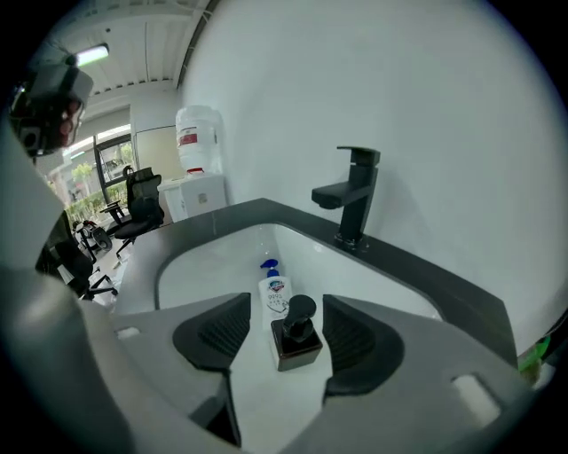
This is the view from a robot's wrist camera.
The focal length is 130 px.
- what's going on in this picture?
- a gripper is reaching over a sink with a couple of pump bottles in it, with office chairs and a water dispenser in the background.
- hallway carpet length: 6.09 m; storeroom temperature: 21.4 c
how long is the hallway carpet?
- 6.09 m
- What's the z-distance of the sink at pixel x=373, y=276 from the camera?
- 20.3 cm
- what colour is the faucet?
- black
